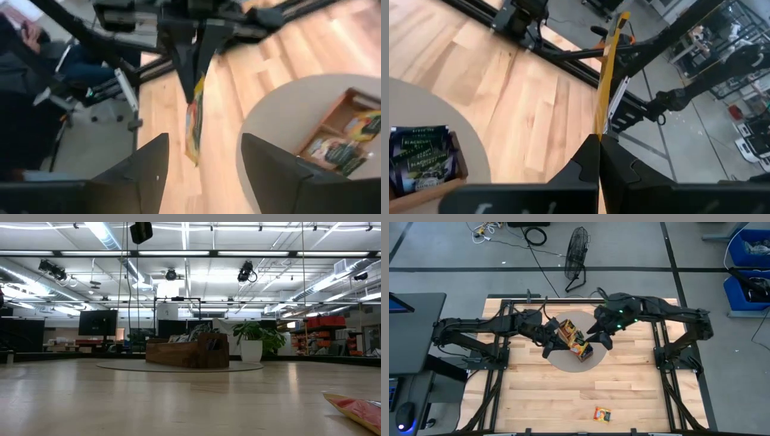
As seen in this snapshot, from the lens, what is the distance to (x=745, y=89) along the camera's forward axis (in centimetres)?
488.2

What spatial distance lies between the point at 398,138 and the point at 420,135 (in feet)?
0.070

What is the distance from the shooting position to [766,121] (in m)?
4.308

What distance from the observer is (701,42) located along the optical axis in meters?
4.620

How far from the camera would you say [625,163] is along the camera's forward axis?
71 mm

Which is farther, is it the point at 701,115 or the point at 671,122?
the point at 701,115

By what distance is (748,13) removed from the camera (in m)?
4.247

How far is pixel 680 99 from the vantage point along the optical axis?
0.762 m

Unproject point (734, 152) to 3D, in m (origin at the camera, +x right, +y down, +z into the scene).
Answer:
(3.304, 0.971, 4.259)

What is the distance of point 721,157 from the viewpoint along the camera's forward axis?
364.8 cm

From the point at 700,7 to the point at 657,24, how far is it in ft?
16.664

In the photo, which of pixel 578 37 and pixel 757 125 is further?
pixel 757 125

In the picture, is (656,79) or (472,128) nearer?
(472,128)

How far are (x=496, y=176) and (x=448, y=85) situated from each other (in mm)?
202

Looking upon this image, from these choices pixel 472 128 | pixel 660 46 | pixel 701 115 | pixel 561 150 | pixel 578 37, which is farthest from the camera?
pixel 701 115

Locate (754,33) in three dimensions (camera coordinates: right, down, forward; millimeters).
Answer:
(3761, -1575, 4339)

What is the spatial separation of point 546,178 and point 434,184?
20.1cm

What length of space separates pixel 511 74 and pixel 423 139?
0.288 m

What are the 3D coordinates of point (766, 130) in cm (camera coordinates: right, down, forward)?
(393.9, 50.0, 424.0)

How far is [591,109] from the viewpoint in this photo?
650 millimetres

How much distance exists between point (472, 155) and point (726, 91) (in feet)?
20.348

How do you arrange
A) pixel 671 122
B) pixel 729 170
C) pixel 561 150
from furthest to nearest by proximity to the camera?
1. pixel 729 170
2. pixel 671 122
3. pixel 561 150

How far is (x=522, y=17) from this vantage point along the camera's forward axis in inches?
21.62
